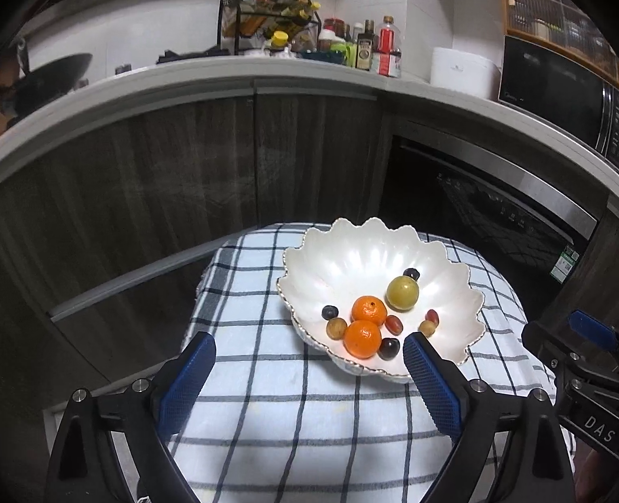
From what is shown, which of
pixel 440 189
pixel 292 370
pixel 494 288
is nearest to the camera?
pixel 292 370

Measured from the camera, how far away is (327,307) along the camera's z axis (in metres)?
0.321

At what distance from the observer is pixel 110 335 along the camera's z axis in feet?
1.467

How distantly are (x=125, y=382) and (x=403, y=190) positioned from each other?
103.9cm

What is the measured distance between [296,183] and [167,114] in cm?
34.7

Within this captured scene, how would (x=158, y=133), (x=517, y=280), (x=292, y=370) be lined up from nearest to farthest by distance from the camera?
(x=292, y=370)
(x=158, y=133)
(x=517, y=280)

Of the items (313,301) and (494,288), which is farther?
(494,288)

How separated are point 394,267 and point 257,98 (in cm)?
41.0

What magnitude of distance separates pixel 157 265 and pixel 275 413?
1.354ft

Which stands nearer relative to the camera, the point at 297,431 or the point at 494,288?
the point at 297,431

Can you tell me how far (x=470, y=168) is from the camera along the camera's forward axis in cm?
48.5

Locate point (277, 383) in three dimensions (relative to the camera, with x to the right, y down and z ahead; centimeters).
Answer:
(-3.6, 14.8, 24.9)

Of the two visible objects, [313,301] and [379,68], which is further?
[379,68]

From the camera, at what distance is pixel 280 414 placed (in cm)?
21.9

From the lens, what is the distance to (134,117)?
295 millimetres

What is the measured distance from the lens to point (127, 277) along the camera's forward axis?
17.02 inches

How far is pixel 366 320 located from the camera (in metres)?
0.277

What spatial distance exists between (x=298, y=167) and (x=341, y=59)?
375 mm

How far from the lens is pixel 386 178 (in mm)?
712

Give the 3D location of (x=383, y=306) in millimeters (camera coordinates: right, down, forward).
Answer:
(95, 70, 304)

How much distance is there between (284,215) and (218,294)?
326 millimetres

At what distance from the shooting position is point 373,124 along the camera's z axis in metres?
0.631

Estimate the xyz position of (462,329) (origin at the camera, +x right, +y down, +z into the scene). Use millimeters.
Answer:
(205, 101, 274)
